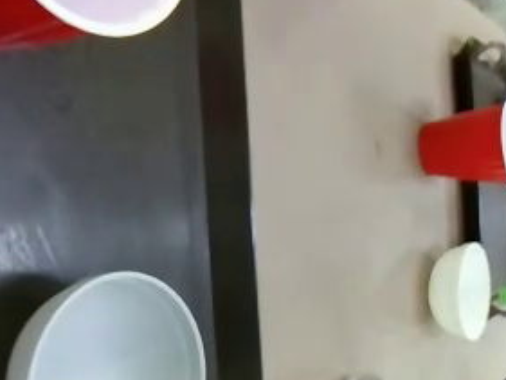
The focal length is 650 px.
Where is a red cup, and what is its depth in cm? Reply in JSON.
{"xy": [469, 146], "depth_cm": 69.0}
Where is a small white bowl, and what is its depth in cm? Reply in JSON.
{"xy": [460, 278], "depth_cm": 70.6}
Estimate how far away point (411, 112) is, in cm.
72.6
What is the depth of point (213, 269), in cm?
43.4
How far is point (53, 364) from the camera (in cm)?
32.0
